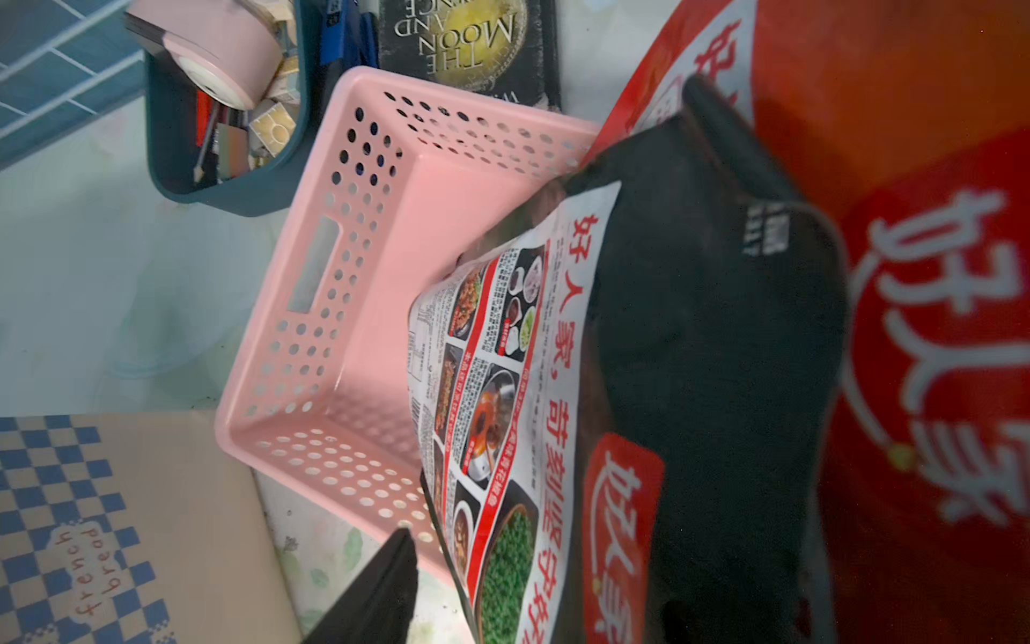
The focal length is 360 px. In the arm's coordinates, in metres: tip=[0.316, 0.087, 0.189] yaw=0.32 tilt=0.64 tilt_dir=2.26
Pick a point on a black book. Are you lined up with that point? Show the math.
Black book: at (477, 45)
Spot straight below the gripper: (534, 520)
Gap right in the picture ~ -0.078 m
Gap up in the picture ~ 0.291 m
Picture right, in the arm's axes = (cos(yaw), sin(yaw)) = (cos(0.32), sin(0.32)) = (0.949, 0.315)
Picture up, in the arm's axes = (-sin(yaw), cos(yaw)) = (-0.315, 0.949)
Move = gap right * picture right + gap up * picture up = -0.078 * (0.949, 0.315) + 0.291 * (-0.315, 0.949) = (-0.166, 0.252) m
New position = tip + move = (0.316, 0.087) + (-0.166, 0.252) = (0.150, 0.339) m
Length of the move = sqrt((-0.166)**2 + 0.252**2) = 0.302 m
Lined up (within 0.02 m)? 0.302 >= 0.02, so no
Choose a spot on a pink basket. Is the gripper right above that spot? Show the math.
Pink basket: at (427, 157)
Spot straight below the gripper: (534, 520)
Gap right in the picture ~ -0.128 m
Gap up in the picture ~ 0.216 m
Picture right, in the arm's axes = (cos(yaw), sin(yaw)) = (cos(0.32), sin(0.32)) = (0.949, 0.315)
Picture up, in the arm's axes = (-sin(yaw), cos(yaw)) = (-0.315, 0.949)
Move = gap right * picture right + gap up * picture up = -0.128 * (0.949, 0.315) + 0.216 * (-0.315, 0.949) = (-0.190, 0.165) m
New position = tip + move = (0.316, 0.087) + (-0.190, 0.165) = (0.126, 0.252) m
Length of the move = sqrt((-0.190)**2 + 0.165**2) = 0.252 m
Lined up (within 0.02 m)? 0.252 >= 0.02, so no
